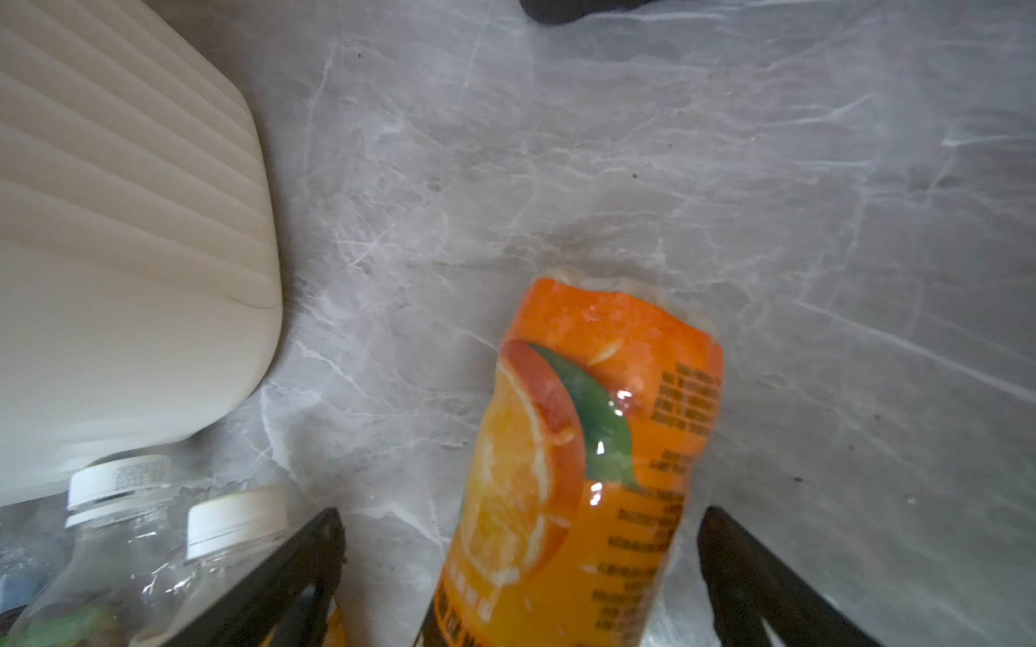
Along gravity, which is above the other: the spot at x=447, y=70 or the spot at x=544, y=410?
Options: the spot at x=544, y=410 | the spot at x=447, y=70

the spot at x=544, y=410

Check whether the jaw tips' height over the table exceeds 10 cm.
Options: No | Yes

No

